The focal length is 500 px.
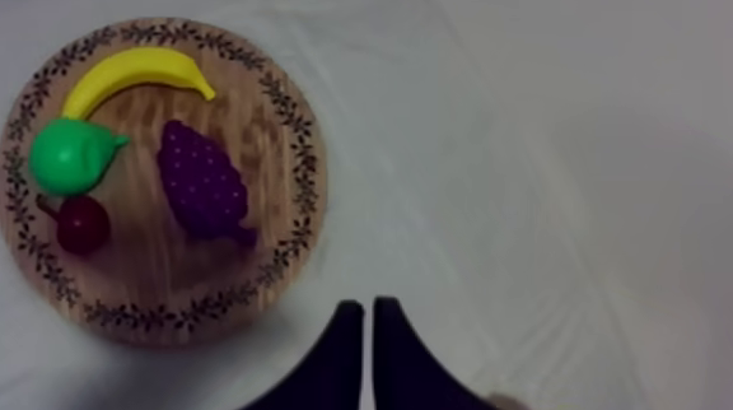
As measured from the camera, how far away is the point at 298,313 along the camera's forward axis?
0.424 meters

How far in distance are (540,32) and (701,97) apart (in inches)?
7.76

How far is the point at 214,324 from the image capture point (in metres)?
0.382

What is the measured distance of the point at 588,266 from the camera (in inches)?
22.90

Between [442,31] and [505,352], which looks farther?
[442,31]

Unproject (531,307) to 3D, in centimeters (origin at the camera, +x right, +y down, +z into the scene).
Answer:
(18.5, 11.6, 53.0)

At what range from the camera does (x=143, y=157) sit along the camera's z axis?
0.401 m

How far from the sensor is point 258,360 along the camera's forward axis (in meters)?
0.399

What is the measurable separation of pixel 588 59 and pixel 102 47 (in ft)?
1.626

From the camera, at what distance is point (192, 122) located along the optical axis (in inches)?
16.84

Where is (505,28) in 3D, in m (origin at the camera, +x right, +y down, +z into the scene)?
(0.163, -0.208, 0.542)

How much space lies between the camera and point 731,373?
1.546 feet

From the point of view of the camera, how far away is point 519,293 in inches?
20.80

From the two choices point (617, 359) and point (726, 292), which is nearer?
point (726, 292)

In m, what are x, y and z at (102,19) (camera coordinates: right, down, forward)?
(-0.260, -0.179, 0.410)

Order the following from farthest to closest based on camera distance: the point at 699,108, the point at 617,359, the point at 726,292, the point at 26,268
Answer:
the point at 617,359 > the point at 726,292 > the point at 699,108 > the point at 26,268

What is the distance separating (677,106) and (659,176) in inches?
3.26

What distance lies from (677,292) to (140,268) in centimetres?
57.3

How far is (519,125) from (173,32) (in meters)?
0.409

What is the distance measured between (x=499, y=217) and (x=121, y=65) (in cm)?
41.8

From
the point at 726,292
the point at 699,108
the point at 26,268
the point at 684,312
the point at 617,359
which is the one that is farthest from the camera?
the point at 617,359

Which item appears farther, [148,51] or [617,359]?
[617,359]

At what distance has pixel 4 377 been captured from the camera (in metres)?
0.303
